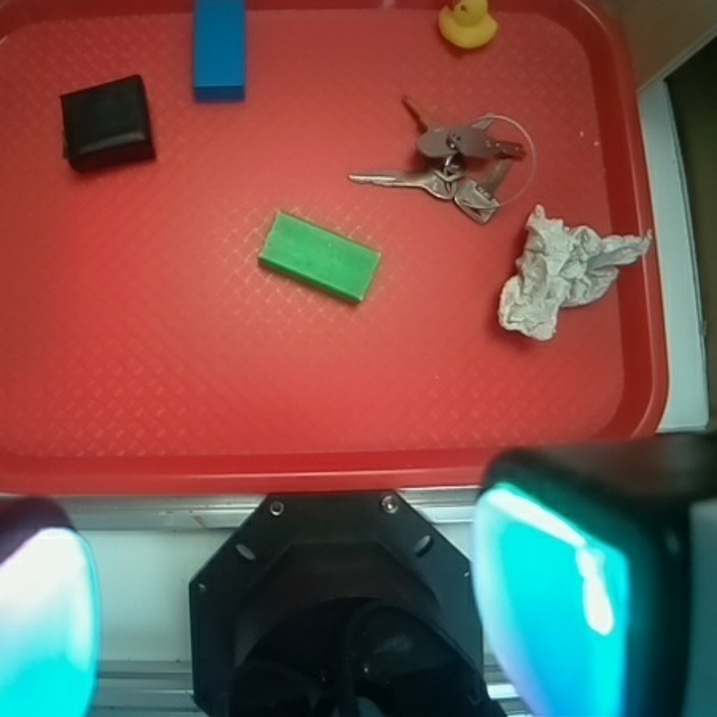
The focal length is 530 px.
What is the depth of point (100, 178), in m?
0.297
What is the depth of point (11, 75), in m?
0.302
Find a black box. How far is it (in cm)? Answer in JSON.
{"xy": [105, 121], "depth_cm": 27.8}
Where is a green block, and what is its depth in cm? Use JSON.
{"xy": [318, 258], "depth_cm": 28.3}
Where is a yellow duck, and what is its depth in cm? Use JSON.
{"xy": [469, 21], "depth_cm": 29.7}
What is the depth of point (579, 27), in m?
0.308
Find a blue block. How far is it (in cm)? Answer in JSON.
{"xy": [221, 48], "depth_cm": 29.6}
